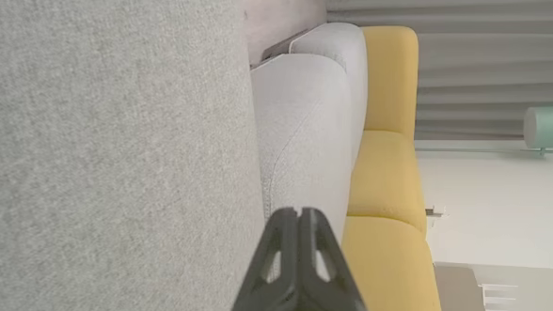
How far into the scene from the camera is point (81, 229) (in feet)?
0.532

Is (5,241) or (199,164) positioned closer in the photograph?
(5,241)

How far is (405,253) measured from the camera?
1508mm

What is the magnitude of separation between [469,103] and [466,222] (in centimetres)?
155.9

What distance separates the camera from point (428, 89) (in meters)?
3.622

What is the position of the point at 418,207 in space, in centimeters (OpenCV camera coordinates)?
(60.4, 22.0, 191.9)

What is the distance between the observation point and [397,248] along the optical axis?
5.069 feet

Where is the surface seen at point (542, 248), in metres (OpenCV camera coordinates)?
(1.244, 0.435, 2.072)

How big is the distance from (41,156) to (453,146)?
145.96 inches

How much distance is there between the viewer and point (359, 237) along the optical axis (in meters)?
1.623

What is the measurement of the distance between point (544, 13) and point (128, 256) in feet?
12.612

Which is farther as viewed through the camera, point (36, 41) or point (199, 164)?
point (199, 164)

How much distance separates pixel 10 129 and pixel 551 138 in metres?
3.511

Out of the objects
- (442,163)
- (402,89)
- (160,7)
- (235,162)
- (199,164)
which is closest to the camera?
(160,7)

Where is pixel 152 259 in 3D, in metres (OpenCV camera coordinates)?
(-0.055, 0.047, 0.207)

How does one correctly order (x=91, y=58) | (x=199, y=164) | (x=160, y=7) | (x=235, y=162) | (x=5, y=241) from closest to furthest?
(x=5, y=241), (x=91, y=58), (x=160, y=7), (x=199, y=164), (x=235, y=162)

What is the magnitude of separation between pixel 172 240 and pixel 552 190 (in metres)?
3.034

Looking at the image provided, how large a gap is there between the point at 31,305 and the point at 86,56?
8.6 centimetres

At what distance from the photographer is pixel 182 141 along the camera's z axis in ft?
0.784

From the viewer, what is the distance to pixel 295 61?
1.382 meters

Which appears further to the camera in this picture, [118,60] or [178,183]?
[178,183]

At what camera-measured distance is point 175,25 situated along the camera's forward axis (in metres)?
0.234

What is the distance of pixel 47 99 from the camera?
0.149 m
